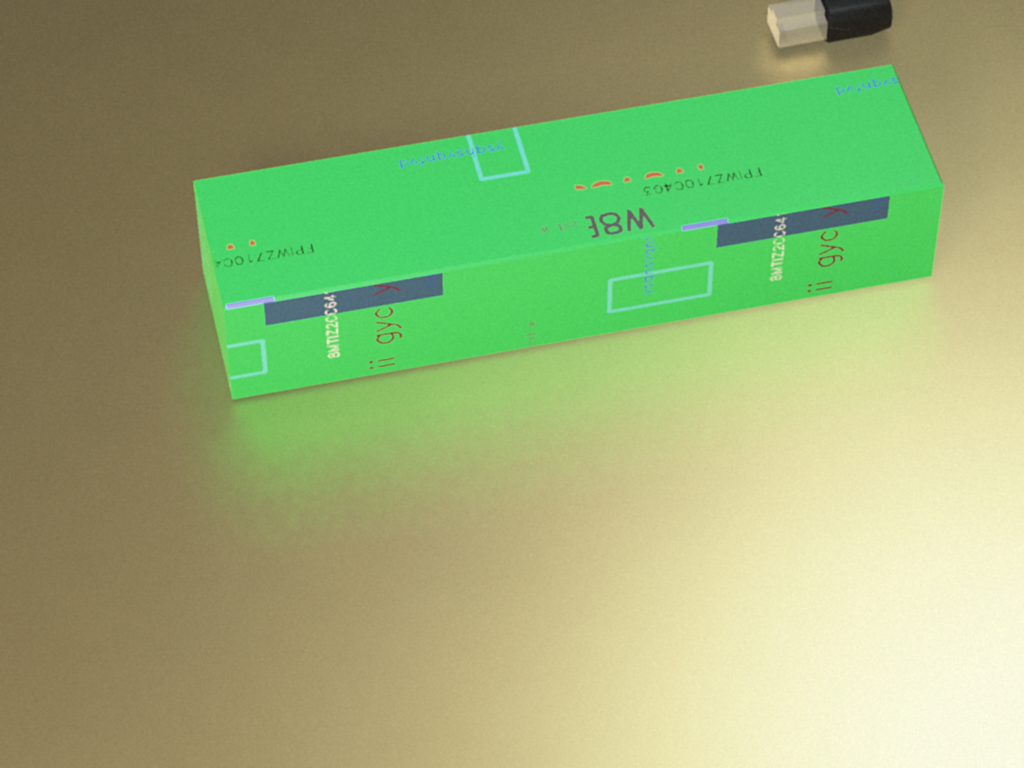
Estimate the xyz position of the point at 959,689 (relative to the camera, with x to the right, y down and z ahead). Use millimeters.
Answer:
(113, 77, 869)

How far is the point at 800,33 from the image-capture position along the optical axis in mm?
1009

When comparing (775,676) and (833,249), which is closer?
(775,676)

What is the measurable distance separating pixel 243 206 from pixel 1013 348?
21.4 centimetres

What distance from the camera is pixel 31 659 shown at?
87.6cm

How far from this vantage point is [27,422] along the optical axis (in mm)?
926

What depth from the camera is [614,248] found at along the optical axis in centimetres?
91.8

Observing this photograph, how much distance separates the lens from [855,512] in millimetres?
905

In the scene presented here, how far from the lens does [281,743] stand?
2.820 ft

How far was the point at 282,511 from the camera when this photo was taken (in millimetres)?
906

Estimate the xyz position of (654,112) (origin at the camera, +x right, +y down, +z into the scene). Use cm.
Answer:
(3.9, -7.5, 94.6)

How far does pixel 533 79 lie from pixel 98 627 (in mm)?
227

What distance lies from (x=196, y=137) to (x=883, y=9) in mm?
205

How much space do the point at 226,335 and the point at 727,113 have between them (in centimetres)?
15.3

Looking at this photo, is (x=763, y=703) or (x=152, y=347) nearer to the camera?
(x=763, y=703)

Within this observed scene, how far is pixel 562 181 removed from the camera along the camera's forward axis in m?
0.93
